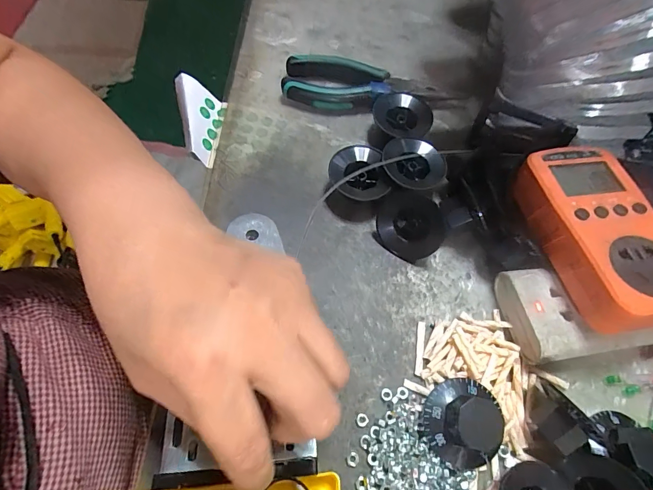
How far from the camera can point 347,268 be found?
0.263 m

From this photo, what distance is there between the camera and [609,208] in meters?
0.226

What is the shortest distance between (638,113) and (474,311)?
0.659 ft

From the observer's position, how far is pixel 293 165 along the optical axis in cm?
30.1

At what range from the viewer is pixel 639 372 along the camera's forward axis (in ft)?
0.768

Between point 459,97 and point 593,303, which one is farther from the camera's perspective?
point 459,97

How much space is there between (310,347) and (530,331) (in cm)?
15.4

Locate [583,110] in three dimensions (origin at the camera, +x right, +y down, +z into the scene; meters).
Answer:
(0.198, -0.103, 0.280)

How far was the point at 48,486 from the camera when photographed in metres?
0.269

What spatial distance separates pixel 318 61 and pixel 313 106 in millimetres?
46

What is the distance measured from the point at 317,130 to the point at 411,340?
190 mm

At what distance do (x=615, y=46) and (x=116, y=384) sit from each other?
469 mm

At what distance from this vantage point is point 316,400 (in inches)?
5.30

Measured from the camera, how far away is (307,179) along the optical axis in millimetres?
296

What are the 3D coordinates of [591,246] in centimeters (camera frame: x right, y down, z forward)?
(15.7, 0.1, 21.1)

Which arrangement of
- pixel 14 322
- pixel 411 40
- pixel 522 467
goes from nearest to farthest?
pixel 522 467
pixel 14 322
pixel 411 40

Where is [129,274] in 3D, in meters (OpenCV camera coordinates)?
(-0.074, 0.012, 0.143)

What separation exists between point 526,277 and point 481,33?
274mm

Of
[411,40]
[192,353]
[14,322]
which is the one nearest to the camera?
[192,353]

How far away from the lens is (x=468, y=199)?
256mm

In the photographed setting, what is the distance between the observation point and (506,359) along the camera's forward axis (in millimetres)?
230

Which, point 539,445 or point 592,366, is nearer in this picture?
point 539,445

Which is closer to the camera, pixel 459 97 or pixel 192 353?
pixel 192 353
